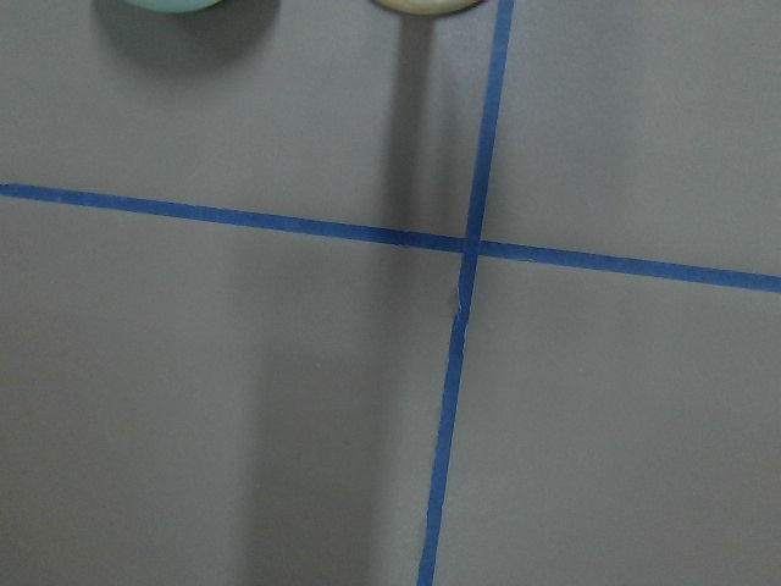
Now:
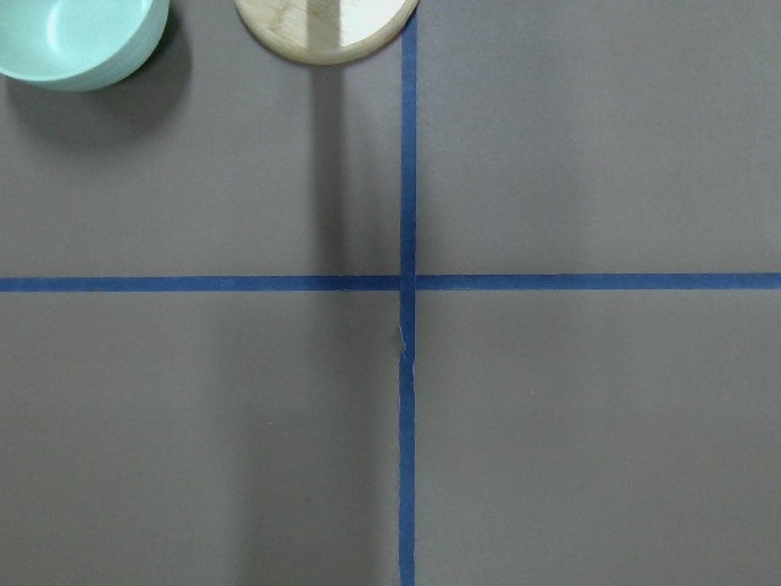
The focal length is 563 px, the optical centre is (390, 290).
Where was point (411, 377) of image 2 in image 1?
[462, 340]
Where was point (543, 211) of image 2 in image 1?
[618, 193]
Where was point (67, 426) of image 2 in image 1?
[123, 342]
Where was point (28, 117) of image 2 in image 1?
[112, 32]
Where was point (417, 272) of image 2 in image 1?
[483, 238]
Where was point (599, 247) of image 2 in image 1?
[669, 236]
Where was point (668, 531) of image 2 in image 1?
[692, 521]
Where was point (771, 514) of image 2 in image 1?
out of view
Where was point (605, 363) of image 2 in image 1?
[657, 351]
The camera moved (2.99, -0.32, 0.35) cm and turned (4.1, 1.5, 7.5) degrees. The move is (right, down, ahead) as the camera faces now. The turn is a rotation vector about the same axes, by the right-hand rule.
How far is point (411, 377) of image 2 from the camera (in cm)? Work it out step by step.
Match in image 1: (462, 340)
Lens distortion: small
Without the rotation = (462, 340) rotated by (-4.1, -1.5, -7.5) degrees = (456, 372)
Parallax in x = 456 - 411 = 45 px
Pixels from centre = 456 - 390 = 66 px
Depth = (focal length * move right - pixels from centre * move ahead) / parallax = (563 * 2.99 - 66 * 0.35) / 45 = (1683.37 - 23.1) / 45 = 1660.27 / 45 = 36.9 cm
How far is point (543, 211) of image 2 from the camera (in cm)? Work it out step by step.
Match in image 1: (618, 193)
Lens distortion: small
Without the rotation = (618, 193) rotated by (-4.1, -1.5, -7.5) degrees = (587, 207)
Parallax in x = 587 - 543 = 44 px
Pixels from centre = 587 - 390 = 197 px
Depth = (focal length * move right - pixels from centre * move ahead) / parallax = (563 * 2.99 - 197 * 0.35) / 44 = (1683.37 - 68.95) / 44 = 1614.42 / 44 = 36.7 cm
